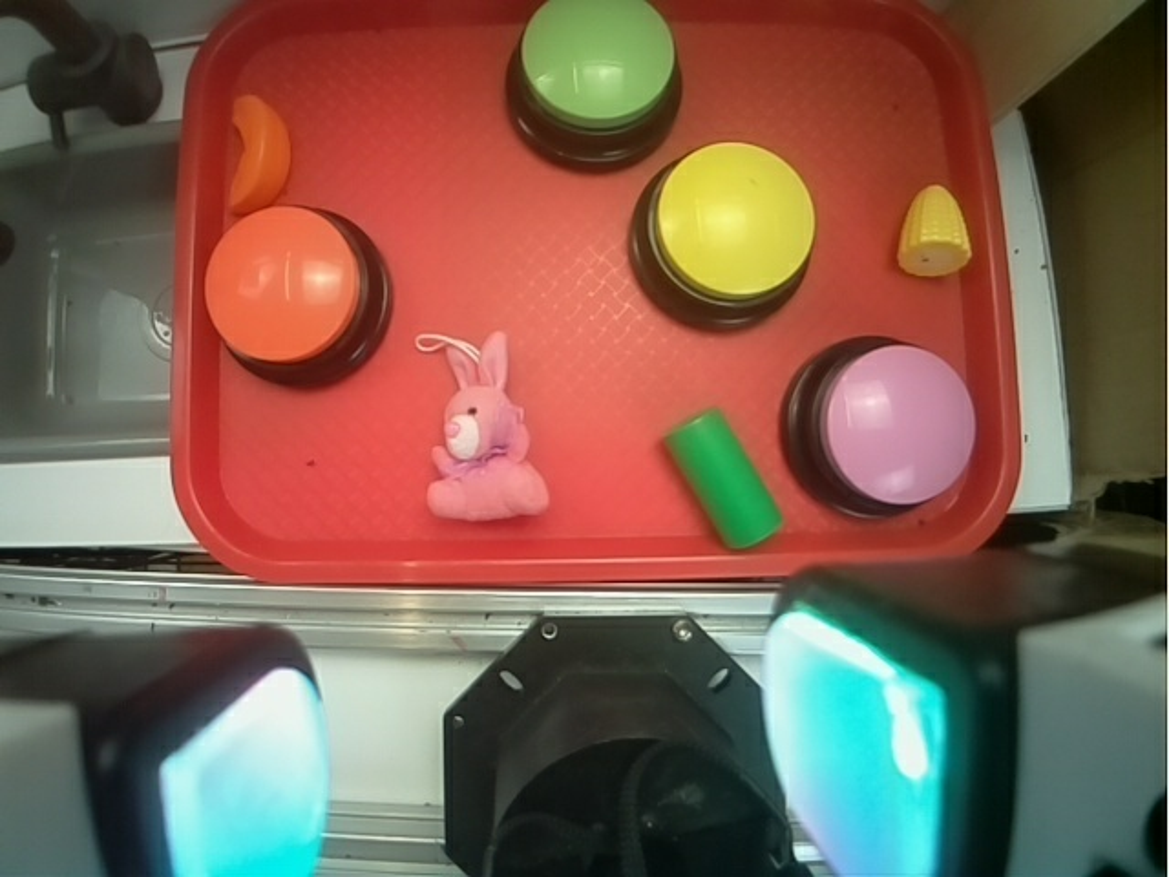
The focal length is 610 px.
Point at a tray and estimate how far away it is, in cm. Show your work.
Location: (298, 483)
Opposite edges: (176, 293), (1007, 293)
Apparent size = 1007 - 176 = 831 px
Physical size ≈ 41.6 cm
Depth = focal length · physical size / apparent size = 610 · 41.6 / 831 = 30.5 cm
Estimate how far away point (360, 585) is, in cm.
29.1
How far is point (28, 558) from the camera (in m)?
0.306
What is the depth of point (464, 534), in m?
0.296
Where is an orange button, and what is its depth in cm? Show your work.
Location: (282, 293)
Opposite edges: (212, 320), (351, 250)
Apparent size = √((351 - 212)² + (320 - 250)²) = 156 px
Physical size ≈ 7.0 cm
Depth = focal length · physical size / apparent size = 610 · 7.0 / 156 = 27.4 cm
